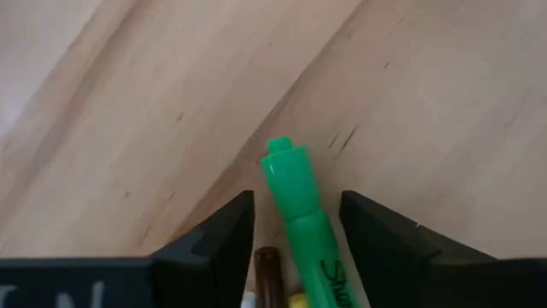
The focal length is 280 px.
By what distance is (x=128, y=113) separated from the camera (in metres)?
0.115

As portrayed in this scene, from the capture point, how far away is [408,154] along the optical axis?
0.103 metres

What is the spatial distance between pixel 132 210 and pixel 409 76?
0.402ft

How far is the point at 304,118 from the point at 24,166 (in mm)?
124

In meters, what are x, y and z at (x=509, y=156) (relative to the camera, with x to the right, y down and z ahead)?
(0.084, 0.000, 0.099)

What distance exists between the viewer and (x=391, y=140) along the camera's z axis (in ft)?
0.339

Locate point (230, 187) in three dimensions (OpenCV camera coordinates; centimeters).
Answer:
(-1.8, 1.2, 11.0)

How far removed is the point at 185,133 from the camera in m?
0.112

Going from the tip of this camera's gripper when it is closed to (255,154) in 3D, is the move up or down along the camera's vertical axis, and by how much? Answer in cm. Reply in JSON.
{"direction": "up", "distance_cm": 2.0}

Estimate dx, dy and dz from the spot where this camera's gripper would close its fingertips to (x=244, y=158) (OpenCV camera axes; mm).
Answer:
(-23, -18, 0)

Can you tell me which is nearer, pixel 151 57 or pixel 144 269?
pixel 144 269

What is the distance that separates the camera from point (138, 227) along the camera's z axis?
0.375ft

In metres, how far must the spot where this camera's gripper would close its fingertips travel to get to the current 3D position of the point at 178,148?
0.055

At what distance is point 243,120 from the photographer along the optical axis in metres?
0.110

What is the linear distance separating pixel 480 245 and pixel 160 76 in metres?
0.139

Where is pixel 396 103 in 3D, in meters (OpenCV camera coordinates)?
(0.045, -0.020, 0.103)

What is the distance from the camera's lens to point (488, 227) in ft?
0.326

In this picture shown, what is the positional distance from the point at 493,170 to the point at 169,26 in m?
0.137

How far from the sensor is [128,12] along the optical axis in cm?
11.5

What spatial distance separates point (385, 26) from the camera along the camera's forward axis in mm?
104

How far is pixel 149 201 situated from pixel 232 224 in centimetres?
5.7

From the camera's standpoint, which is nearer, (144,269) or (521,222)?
(144,269)

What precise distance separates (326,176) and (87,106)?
105mm

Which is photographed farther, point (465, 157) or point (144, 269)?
point (465, 157)

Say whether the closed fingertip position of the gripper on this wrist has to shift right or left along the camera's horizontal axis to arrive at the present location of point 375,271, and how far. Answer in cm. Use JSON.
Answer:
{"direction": "right", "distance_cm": 1.9}
